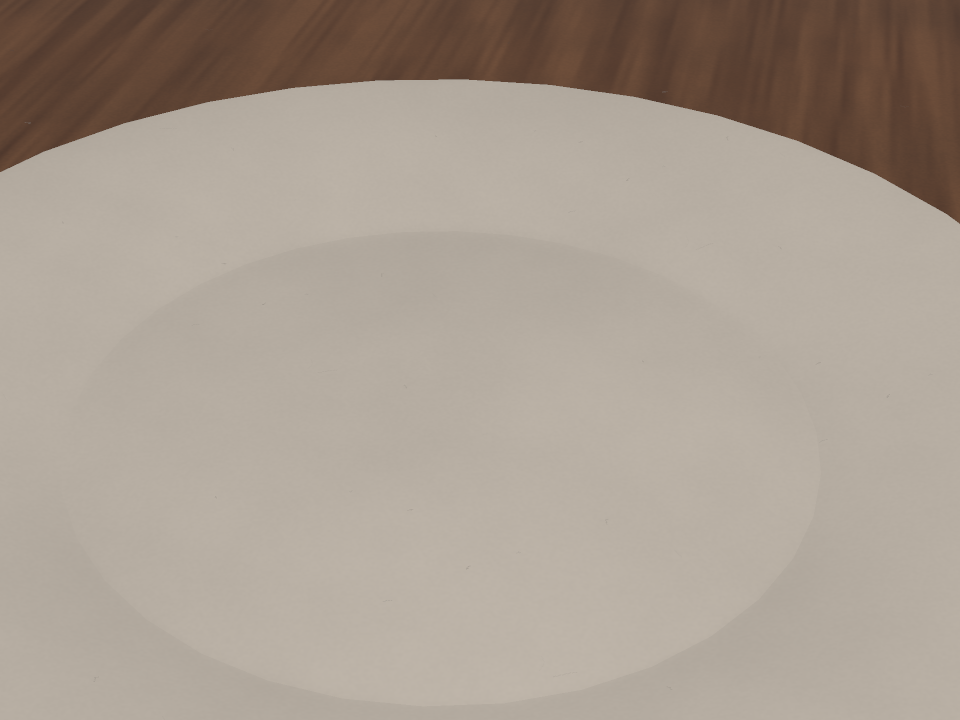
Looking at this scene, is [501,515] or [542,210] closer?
[501,515]

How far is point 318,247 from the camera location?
32.0 cm

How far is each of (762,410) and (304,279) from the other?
9.6 centimetres

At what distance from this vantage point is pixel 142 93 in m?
0.387

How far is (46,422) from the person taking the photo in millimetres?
268

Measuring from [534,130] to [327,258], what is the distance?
6.1cm

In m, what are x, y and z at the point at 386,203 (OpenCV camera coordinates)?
(-0.020, -0.034, 0.330)

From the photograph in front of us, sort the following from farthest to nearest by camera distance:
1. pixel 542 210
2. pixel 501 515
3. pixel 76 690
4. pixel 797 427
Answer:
pixel 542 210, pixel 797 427, pixel 501 515, pixel 76 690

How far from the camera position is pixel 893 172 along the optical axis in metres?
0.360

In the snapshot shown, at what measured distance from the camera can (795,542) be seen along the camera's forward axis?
0.248 meters

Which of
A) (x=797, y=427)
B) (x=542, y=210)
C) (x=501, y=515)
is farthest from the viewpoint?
(x=542, y=210)

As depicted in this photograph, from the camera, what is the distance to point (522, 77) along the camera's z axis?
0.399 metres

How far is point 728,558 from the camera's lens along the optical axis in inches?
9.62

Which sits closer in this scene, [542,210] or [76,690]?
[76,690]

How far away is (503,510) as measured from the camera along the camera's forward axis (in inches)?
9.96

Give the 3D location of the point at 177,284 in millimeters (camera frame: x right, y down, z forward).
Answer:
(-61, -15, 306)

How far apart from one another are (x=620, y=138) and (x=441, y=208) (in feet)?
0.148

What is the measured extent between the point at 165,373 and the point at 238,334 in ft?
0.058

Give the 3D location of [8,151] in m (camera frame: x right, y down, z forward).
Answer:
(-0.111, -0.049, 0.361)

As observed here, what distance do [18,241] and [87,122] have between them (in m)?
0.079

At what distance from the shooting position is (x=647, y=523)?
25.1cm

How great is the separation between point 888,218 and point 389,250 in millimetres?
103

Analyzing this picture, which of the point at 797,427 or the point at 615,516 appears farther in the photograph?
the point at 797,427
